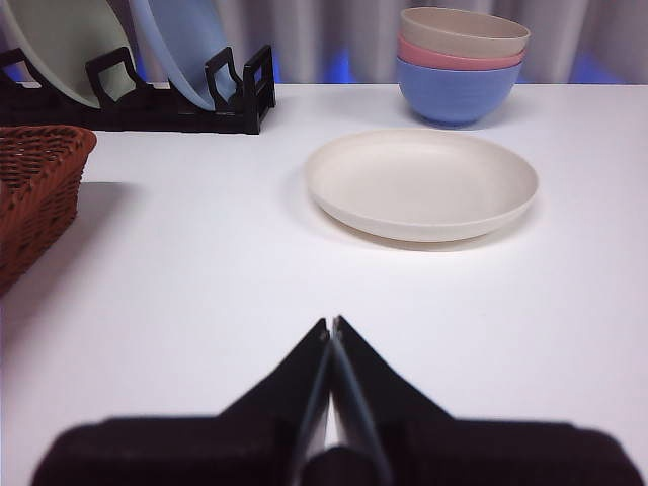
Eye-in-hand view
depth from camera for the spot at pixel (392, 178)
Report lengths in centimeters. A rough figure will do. approx. 44 centimeters
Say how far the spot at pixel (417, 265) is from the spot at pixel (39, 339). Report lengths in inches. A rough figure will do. approx. 10 inches
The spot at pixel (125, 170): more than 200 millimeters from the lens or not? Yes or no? yes
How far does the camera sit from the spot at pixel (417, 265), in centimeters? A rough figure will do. approx. 34 centimeters
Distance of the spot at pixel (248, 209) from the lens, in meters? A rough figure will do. approx. 0.41 meters
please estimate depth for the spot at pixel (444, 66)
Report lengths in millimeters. approx. 499 millimeters
